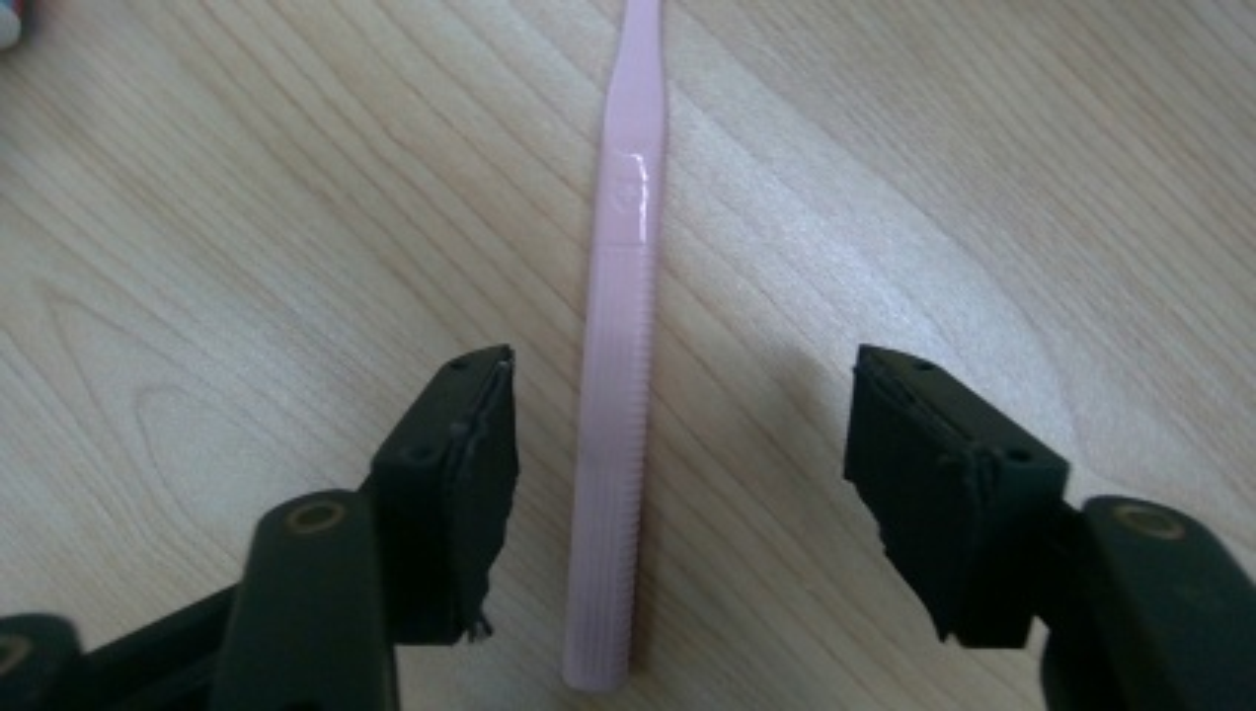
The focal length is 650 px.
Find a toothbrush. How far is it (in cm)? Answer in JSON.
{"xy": [617, 327], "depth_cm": 12.2}
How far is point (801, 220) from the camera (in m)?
0.122
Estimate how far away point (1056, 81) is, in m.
0.117
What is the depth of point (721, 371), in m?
0.125
